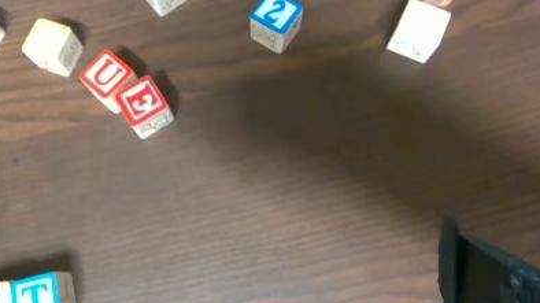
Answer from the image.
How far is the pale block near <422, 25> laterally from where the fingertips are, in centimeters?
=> right: 15.1 cm
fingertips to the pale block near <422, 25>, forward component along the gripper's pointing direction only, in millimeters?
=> 247 mm
